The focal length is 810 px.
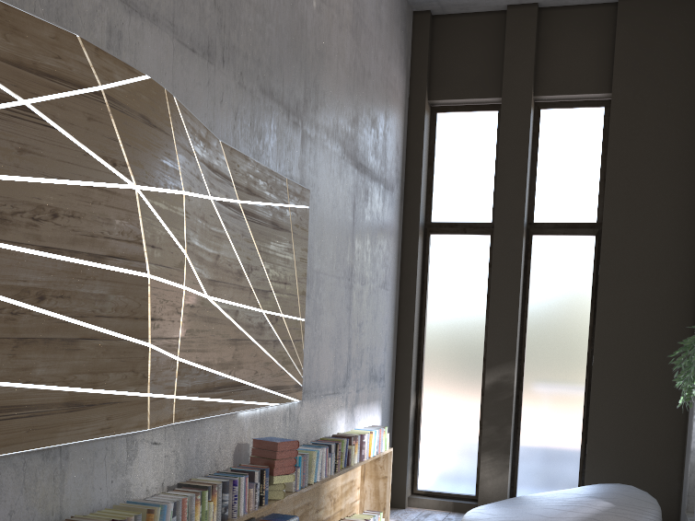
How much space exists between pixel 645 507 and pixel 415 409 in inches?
114

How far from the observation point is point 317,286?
6.19 meters

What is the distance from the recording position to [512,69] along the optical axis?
27.6ft

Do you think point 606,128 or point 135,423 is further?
point 606,128

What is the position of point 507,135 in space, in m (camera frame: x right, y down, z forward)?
(1.60, -1.22, 8.35)

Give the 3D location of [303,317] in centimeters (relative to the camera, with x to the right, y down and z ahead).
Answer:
(-32, 41, 584)

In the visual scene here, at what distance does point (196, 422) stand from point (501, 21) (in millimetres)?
5826

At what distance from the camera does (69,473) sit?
335 centimetres

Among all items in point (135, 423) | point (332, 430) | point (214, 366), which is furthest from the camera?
point (332, 430)

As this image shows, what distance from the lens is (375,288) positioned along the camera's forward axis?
767 centimetres

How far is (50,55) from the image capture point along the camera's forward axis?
296 centimetres

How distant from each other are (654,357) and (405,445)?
2631 millimetres

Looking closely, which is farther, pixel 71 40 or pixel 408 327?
pixel 408 327

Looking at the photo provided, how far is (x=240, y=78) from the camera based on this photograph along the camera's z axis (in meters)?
4.97

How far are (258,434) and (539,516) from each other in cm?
261

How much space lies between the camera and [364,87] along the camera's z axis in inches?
285

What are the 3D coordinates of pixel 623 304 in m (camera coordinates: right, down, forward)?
(2.68, 0.42, 7.82)

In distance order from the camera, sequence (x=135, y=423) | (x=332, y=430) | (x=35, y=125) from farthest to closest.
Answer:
(x=332, y=430), (x=135, y=423), (x=35, y=125)

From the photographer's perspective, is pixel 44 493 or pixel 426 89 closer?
pixel 44 493

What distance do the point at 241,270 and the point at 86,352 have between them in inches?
66.2

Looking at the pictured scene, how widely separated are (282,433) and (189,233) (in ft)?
7.04

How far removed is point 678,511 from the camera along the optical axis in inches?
293

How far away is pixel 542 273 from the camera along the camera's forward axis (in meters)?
8.40
